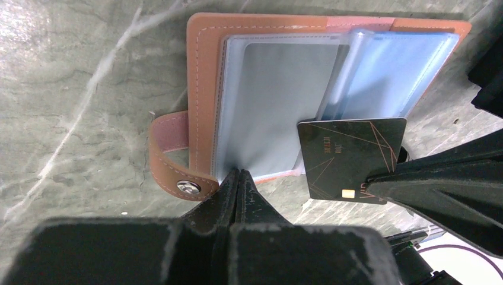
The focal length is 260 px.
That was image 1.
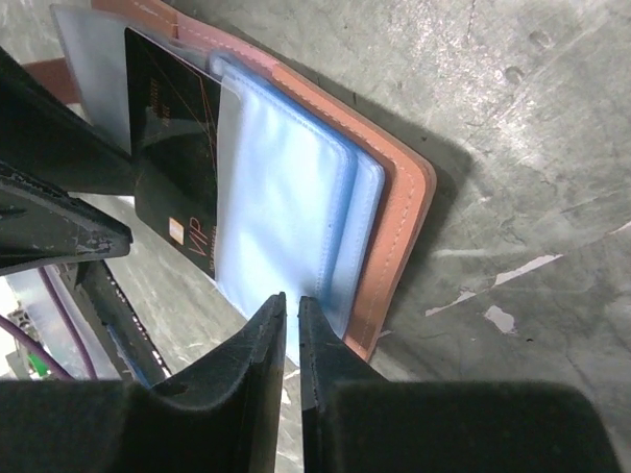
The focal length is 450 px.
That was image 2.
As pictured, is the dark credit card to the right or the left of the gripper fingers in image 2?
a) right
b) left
b
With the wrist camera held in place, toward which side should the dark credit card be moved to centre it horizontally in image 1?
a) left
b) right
a
